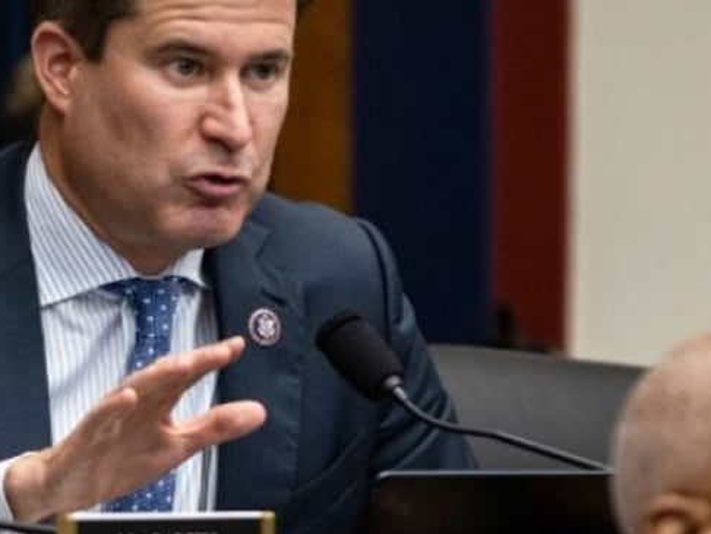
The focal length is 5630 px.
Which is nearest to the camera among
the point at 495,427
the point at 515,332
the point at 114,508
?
the point at 114,508

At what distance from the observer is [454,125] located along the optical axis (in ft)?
31.7

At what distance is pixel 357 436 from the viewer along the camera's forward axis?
20.6 feet

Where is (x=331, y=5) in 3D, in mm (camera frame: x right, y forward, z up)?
(-41, 9538, 444)

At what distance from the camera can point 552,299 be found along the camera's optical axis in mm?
9885

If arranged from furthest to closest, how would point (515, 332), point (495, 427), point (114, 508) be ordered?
1. point (515, 332)
2. point (495, 427)
3. point (114, 508)

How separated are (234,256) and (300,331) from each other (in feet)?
0.37

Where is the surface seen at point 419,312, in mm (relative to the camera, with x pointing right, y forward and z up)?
(107, 9457, -76)

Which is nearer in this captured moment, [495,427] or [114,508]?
[114,508]

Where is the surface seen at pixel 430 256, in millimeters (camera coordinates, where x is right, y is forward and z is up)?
(128, 9580, 17)

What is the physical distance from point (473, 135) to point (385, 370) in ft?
14.5

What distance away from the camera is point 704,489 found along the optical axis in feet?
10.1

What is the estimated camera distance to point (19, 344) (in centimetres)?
592

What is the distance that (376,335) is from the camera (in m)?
5.39

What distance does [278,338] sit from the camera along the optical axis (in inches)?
244

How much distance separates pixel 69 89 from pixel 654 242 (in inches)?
156

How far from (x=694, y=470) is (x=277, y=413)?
3.04 meters

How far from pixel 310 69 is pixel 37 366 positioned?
3.66 m

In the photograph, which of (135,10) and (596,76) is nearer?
(135,10)

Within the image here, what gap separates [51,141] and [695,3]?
12.7 ft

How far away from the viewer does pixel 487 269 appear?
9.66 m

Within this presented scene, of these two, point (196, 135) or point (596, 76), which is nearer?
point (196, 135)

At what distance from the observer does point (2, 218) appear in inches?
241
